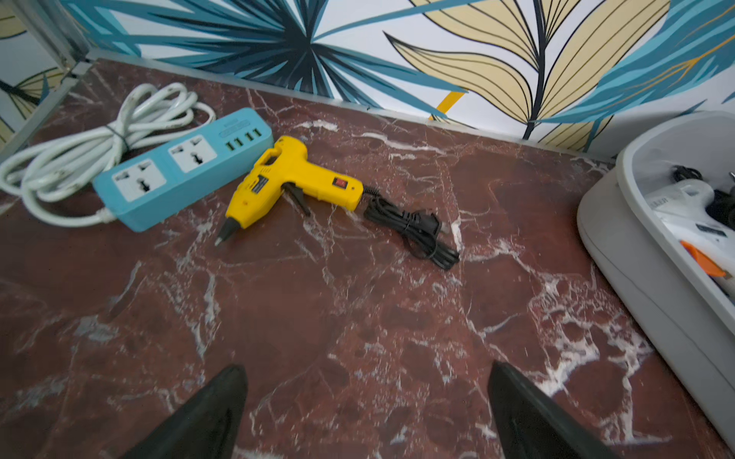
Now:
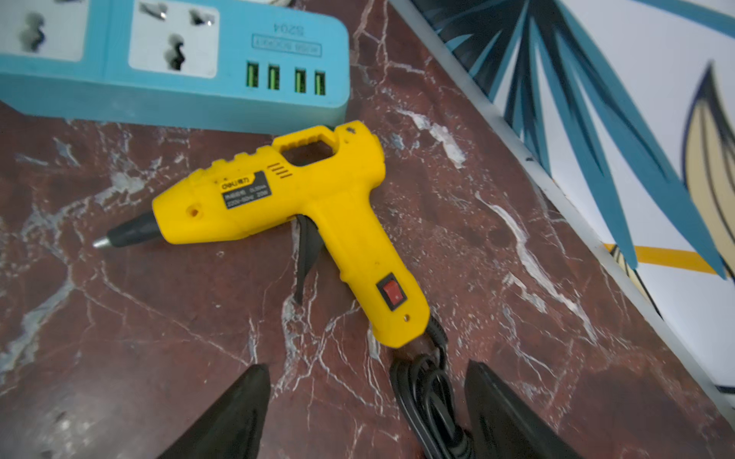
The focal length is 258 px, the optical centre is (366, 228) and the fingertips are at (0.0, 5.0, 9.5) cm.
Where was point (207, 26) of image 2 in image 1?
[200, 142]
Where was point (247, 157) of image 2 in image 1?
[249, 174]
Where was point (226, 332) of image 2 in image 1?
[288, 250]
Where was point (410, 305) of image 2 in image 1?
[350, 183]
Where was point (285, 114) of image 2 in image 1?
[251, 154]
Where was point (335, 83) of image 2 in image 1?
[262, 129]
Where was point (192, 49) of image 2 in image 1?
[201, 153]
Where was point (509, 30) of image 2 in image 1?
[315, 66]
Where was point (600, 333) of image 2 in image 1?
[446, 150]
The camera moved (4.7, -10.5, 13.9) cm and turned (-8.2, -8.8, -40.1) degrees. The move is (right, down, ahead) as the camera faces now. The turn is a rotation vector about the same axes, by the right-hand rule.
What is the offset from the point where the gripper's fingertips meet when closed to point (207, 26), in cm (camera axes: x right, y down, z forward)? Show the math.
In image 1: (200, 142)
Lens distortion: small
With the camera's turn undone = (200, 142) rotated by (8.2, 8.8, 40.1) degrees = (343, 30)
Disparity in x = 343 - 207 = 136 px
Pixels from centre = 343 - 366 = -23 px
Depth = (focal length * move right - pixels from centre * move ahead) / disparity = (258 * 4.7 - (-23) * 13.9) / 136 = (1212.6 - (-319.7)) / 136 = 1532.3 / 136 = 11.3 cm
Right of the camera: about -7.0 cm
Down from the camera: about -8.4 cm
Offset = (right, down, depth) - fingertips = (-7.0, -8.4, 11.3) - (0.0, 5.0, 9.5) = (-7.0, -13.4, 1.8) cm
Between the fingers? no
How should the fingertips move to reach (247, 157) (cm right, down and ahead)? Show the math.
In image 1: (249, 174)
Lens distortion: small
With the camera's turn undone = (249, 174) rotated by (8.2, 8.8, 40.1) degrees = (360, 88)
Disparity in x = 360 - 247 = 113 px
Pixels from centre = 360 - 366 = -6 px
Depth = (focal length * move right - pixels from centre * move ahead) / disparity = (258 * 4.7 - (-6) * 13.9) / 113 = (1212.6 - (-83.4)) / 113 = 1296 / 113 = 11.5 cm
Right of the camera: about -5.3 cm
Down from the camera: about -2.9 cm
Offset = (right, down, depth) - fingertips = (-5.3, -2.9, 11.5) - (0.0, 5.0, 9.5) = (-5.3, -7.9, 2.0) cm
Between the fingers? no
